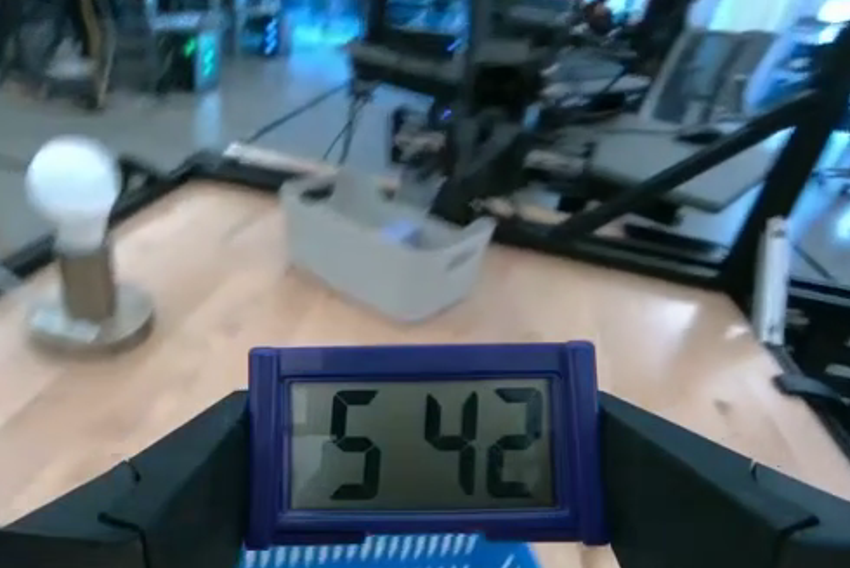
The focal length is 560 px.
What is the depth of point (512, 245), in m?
0.755
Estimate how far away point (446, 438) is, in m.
0.092
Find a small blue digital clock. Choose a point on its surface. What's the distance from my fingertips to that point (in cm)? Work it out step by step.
Where the fingertips would meet: at (417, 412), depth ~ 11.0 cm
Small blue digital clock: at (420, 445), depth ~ 9.2 cm
Forward = object depth - fingertip depth = 9.2 - 11.0 = -1.8 cm
Right of the fingertips ~ -0.1 cm
Down from the fingertips ~ 0.2 cm
Distance = sqrt(forward**2 + right**2 + down**2) = sqrt((-1.8)**2 + (-0.1)**2 + 0.2**2) = 1.8 cm
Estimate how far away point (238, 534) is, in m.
0.095
